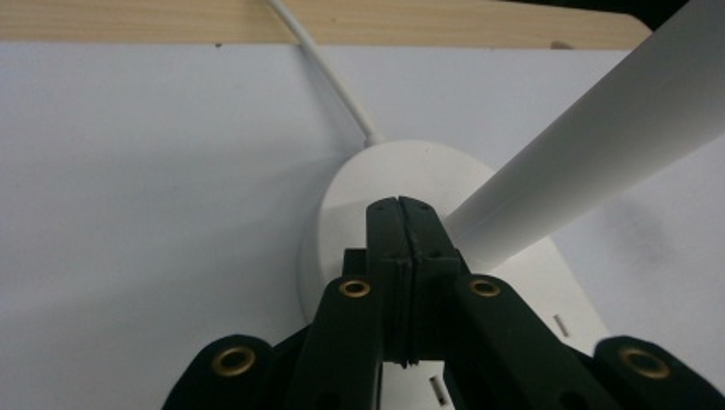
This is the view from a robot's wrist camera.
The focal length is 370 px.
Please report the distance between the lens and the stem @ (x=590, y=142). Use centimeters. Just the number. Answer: 7.5
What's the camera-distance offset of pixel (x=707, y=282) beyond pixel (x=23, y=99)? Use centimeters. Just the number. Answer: 9.2
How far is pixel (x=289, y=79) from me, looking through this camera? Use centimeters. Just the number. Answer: 18.7
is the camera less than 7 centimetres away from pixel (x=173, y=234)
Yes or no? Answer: No.
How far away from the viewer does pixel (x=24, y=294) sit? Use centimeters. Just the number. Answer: 10.8
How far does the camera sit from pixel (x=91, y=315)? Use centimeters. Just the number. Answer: 11.1
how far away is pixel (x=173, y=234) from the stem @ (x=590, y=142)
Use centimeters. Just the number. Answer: 12.9
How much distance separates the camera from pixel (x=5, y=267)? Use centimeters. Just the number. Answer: 11.0
